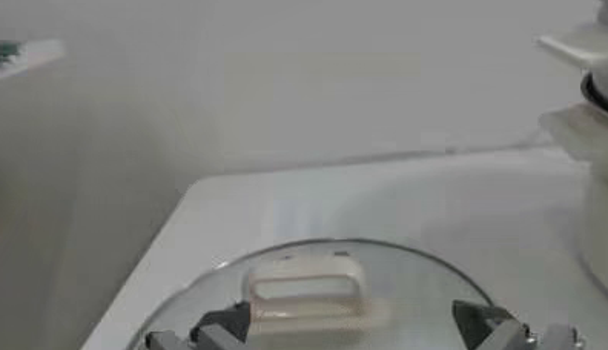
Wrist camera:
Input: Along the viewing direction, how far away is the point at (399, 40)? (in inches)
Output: 24.7 inches.
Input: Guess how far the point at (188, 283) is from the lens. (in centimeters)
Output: 46.6 centimeters.
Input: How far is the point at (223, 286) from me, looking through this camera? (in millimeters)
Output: 451 millimeters.
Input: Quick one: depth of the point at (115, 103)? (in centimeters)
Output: 69.0 centimeters.
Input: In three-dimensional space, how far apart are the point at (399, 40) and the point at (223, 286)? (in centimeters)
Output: 37.2 centimeters.
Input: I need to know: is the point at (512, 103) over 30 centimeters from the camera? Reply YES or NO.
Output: YES.
